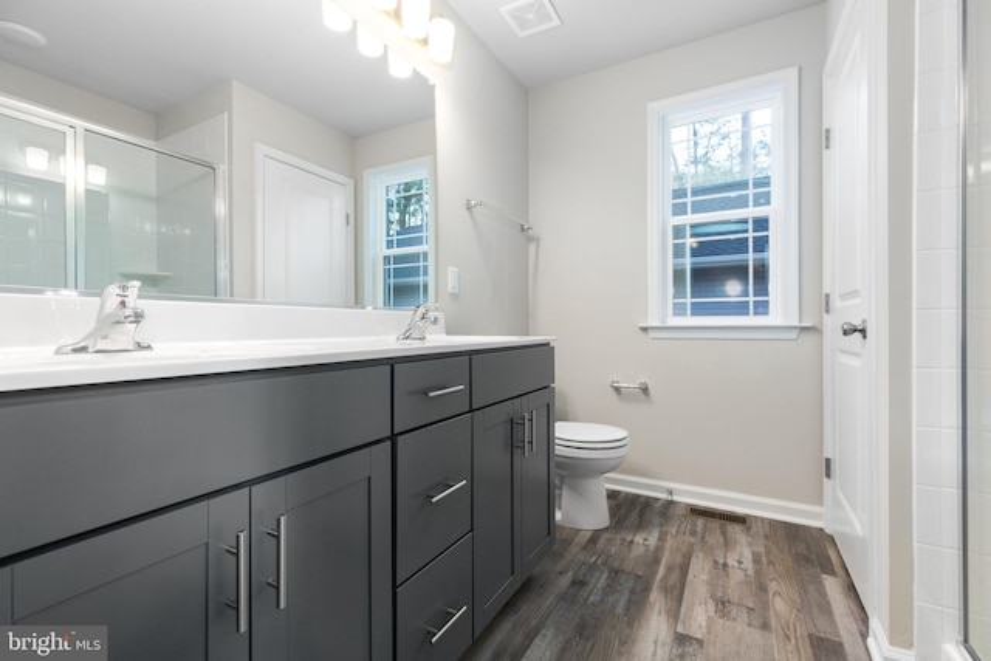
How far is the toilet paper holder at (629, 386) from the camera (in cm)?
250.3
